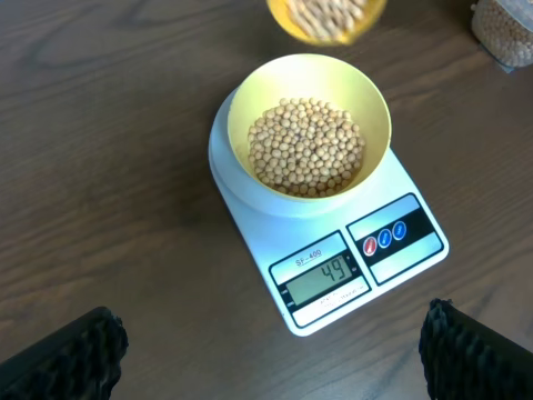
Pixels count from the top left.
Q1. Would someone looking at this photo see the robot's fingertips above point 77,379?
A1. Yes

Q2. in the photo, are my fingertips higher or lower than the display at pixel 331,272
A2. Lower

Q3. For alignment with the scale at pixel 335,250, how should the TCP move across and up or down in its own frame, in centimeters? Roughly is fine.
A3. 5 cm to the right; 9 cm down

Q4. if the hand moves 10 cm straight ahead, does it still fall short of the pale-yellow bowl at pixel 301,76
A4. Yes

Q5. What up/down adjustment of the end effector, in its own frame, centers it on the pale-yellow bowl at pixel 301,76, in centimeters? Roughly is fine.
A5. 3 cm up

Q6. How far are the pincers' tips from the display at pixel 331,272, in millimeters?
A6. 204 mm

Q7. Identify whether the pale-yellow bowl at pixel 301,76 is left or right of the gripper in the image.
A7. Right

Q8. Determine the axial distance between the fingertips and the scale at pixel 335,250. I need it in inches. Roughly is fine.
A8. 7 in

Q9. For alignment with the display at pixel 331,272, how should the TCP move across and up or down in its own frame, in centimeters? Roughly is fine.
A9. 5 cm to the right; 11 cm down

